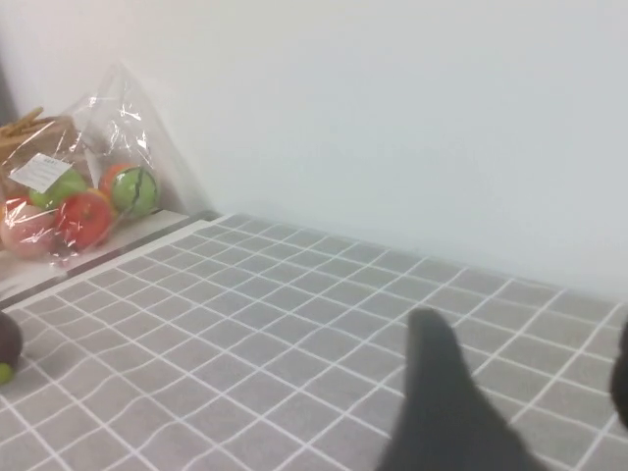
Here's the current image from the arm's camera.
- Is the distance from the camera to pixel x=560, y=55 greater than the distance to pixel x=41, y=302? Write 1 for yes and 0 for no.
- 0
- Can you tell how far pixel x=333, y=45 is from the camera, in m? A rough figure will do.
- 0.62 meters
- what is distance of the fruit bag seen at x=78, y=187 to the camera
Measure in m. A rough figure will do.
- 0.88 meters
